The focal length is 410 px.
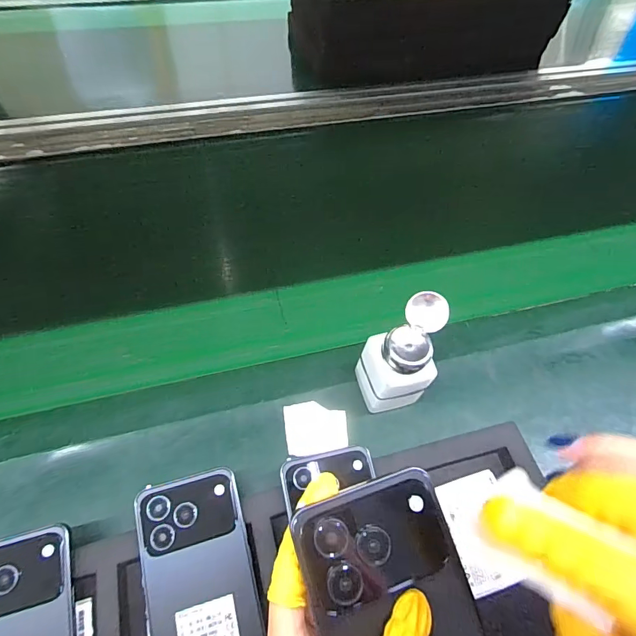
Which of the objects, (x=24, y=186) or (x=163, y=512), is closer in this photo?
(x=163, y=512)

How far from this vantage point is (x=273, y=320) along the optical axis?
46.9 cm

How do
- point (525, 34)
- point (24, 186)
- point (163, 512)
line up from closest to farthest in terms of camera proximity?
point (163, 512)
point (24, 186)
point (525, 34)

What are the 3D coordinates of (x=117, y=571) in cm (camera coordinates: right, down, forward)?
(-14.8, 18.8, 30.6)

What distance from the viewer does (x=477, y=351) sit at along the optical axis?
45.6 centimetres

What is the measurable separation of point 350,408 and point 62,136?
1.876ft

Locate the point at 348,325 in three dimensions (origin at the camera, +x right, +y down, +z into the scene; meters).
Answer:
(0.035, 0.008, 0.472)

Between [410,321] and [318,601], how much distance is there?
216 mm

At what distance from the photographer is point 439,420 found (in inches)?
16.19

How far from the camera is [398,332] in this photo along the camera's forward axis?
347mm

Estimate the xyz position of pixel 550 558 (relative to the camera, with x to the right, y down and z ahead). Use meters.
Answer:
(0.071, 0.074, 0.127)

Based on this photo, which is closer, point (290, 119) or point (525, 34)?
point (290, 119)

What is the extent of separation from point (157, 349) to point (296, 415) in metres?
0.160

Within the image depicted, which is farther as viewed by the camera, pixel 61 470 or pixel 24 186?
pixel 24 186

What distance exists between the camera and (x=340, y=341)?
457 millimetres

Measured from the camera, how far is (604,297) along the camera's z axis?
50.6 cm

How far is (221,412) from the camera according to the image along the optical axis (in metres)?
0.400

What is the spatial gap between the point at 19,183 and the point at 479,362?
0.654 meters

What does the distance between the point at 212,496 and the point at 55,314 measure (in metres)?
0.496

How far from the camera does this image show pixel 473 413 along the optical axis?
1.373ft

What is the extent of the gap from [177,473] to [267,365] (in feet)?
0.427

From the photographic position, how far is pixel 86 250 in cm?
66.2

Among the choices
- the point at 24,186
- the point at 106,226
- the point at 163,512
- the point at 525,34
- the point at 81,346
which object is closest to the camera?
the point at 163,512
